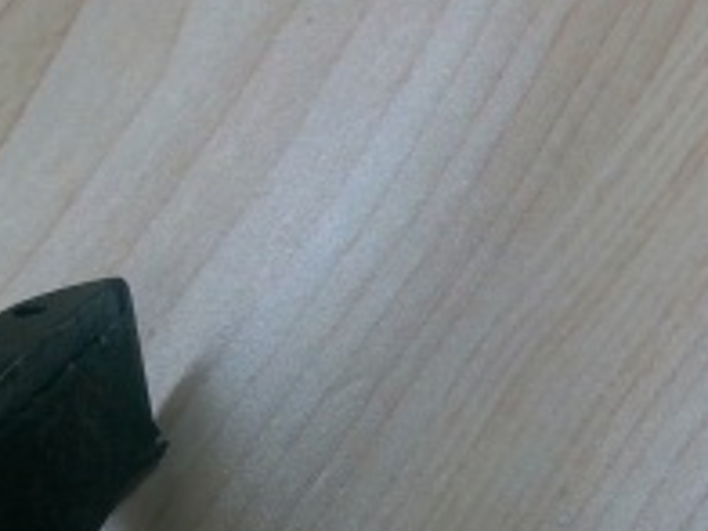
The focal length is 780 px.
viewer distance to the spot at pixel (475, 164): 11 centimeters
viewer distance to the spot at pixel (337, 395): 10 centimeters
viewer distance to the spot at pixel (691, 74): 11 centimeters
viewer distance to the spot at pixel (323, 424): 10 centimeters
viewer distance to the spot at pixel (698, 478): 9 centimeters
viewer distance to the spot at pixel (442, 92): 11 centimeters
